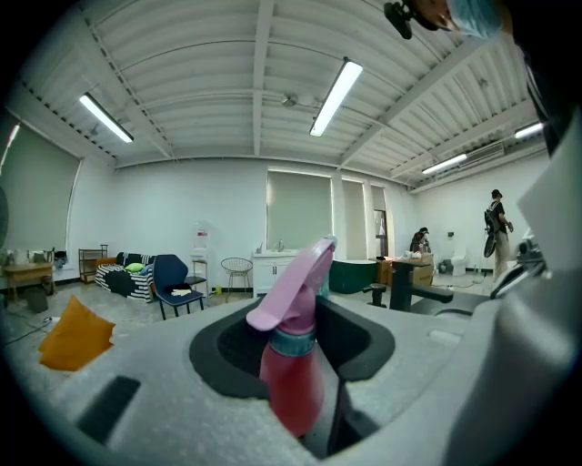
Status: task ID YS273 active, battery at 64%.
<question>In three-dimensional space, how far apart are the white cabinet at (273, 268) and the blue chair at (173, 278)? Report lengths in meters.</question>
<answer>1.39</answer>
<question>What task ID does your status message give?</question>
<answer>YS273</answer>
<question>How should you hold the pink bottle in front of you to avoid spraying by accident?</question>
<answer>Grip its body, away from the trigger</answer>
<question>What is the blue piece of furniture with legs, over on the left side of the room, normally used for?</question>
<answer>Sitting on</answer>
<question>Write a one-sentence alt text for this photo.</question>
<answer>A wide-angle view of a bright white room with furniture and people in the background, and a pink spray bottle close to the camera.</answer>
